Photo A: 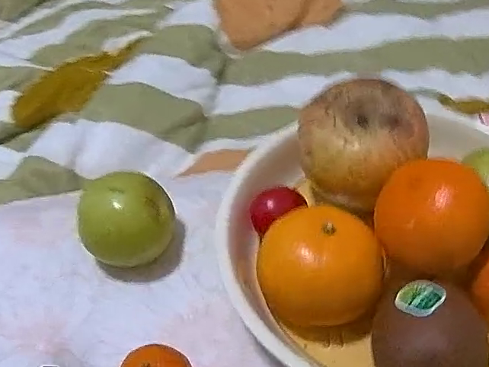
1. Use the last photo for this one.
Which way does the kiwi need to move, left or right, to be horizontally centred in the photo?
left
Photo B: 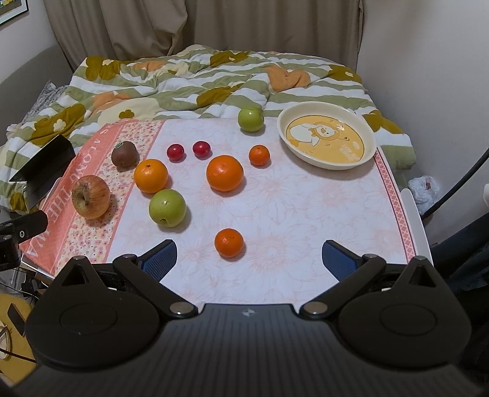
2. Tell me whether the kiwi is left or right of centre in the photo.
left
